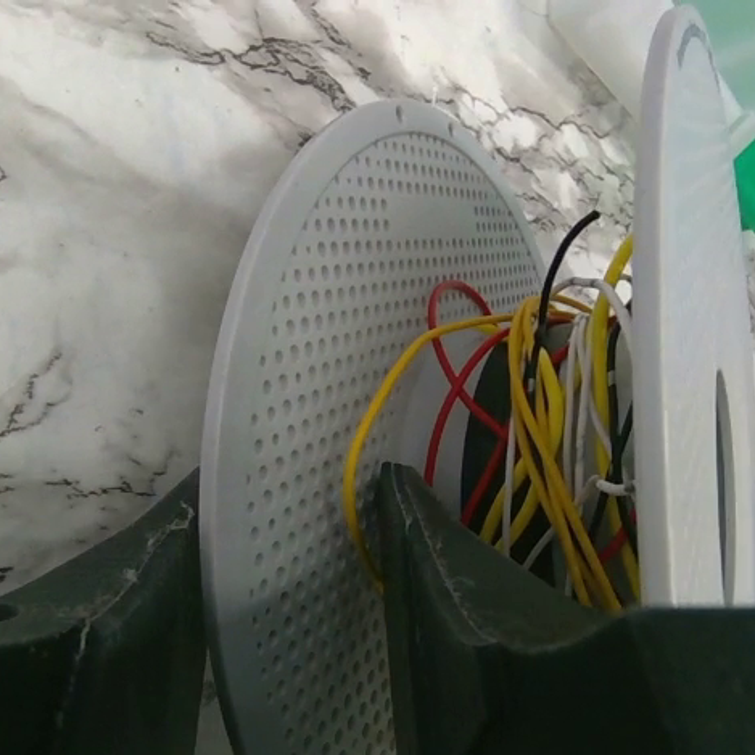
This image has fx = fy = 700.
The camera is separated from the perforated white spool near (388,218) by 6.4in.
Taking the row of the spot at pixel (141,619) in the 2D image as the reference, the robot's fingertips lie above it.
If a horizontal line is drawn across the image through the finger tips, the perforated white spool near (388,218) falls above it.
